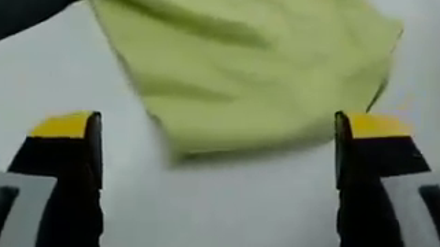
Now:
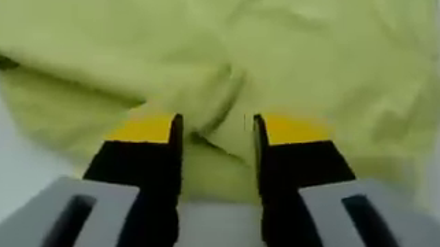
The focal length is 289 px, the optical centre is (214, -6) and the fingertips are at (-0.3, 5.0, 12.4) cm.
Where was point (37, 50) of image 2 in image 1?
out of view
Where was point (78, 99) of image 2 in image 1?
[146, 19]
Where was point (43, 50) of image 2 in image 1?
out of view
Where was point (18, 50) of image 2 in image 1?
out of view
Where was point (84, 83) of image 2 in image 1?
[152, 10]
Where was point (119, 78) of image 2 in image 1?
[187, 8]
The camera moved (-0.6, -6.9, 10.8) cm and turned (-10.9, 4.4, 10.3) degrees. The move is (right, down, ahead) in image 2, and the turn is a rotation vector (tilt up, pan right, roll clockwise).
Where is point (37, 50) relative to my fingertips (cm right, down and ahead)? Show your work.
Same point in image 1: out of view, so can't triangulate
Depth: about 14.0 cm
Right of the camera: about -10.1 cm
Down from the camera: about 3.2 cm
Offset = (right, down, depth) - fingertips = (-10.1, 3.2, 14.0) - (-0.3, 5.0, 12.4) = (-9.8, -1.8, 1.6) cm
Between the fingers? no
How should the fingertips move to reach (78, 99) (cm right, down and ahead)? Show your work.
Same point in image 1: (146, 19)
Lens distortion: too large to triangulate
Depth: about 13.3 cm
Right of the camera: about -7.2 cm
Down from the camera: about 5.5 cm
Offset = (right, down, depth) - fingertips = (-7.2, 5.5, 13.3) - (-0.3, 5.0, 12.4) = (-6.9, 0.5, 0.9) cm
Between the fingers? no
